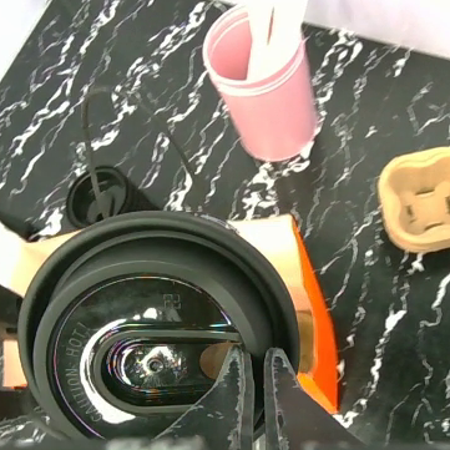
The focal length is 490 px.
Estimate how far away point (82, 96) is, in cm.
74.1
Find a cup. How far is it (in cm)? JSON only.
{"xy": [273, 106], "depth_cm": 53.7}
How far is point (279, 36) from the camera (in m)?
0.501
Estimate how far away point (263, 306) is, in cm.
14.8
